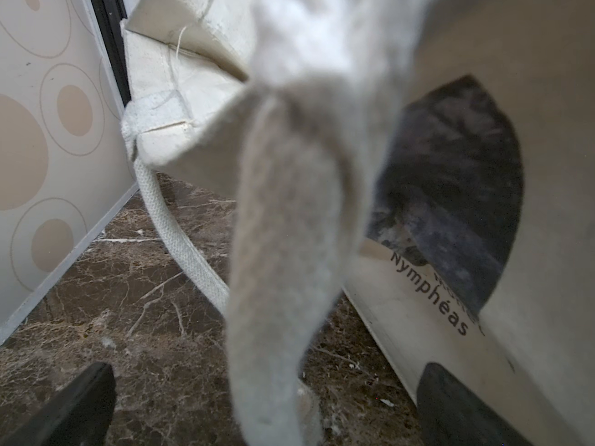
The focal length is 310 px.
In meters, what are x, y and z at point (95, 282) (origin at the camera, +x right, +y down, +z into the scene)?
(-0.193, 0.053, 0.274)

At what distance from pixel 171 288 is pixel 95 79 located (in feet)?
1.029

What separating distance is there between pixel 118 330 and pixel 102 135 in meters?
0.294

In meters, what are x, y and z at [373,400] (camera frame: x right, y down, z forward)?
(0.046, 0.103, 0.203)

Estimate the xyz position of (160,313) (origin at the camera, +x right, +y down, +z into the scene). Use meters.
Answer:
(-0.116, 0.071, 0.249)

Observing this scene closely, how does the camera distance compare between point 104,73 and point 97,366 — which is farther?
point 104,73

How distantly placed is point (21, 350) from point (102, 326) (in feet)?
0.199

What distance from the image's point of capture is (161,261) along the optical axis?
0.294m

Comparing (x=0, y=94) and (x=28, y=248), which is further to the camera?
(x=28, y=248)

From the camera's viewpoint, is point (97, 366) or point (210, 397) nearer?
point (97, 366)

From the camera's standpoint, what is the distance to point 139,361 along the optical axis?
0.218 meters

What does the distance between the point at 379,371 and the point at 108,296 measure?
0.231 meters

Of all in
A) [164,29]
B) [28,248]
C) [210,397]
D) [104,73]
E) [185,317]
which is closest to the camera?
[164,29]

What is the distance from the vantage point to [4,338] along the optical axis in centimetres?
27.4

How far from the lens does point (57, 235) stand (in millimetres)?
341

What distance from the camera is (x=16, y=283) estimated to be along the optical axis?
293mm

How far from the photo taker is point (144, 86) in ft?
0.439

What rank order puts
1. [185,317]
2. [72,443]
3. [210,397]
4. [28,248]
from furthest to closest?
[28,248] > [185,317] > [210,397] > [72,443]

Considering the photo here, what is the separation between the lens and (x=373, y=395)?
206mm

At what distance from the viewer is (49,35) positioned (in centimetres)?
31.1

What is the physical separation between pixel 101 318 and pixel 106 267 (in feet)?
0.200

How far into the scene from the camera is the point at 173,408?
195 mm

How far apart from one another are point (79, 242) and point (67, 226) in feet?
0.092
